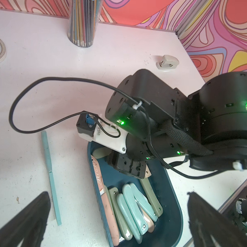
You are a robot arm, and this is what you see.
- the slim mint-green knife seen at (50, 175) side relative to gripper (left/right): left
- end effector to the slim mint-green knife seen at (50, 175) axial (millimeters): 134
